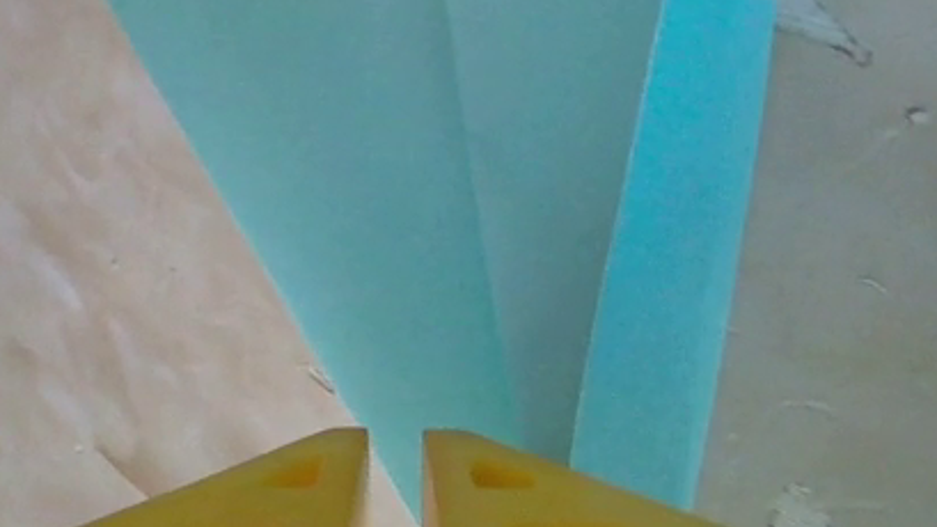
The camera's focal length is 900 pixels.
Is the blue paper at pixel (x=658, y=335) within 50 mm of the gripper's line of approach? Yes.
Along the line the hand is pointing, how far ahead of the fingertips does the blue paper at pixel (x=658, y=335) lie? 0.015 m.
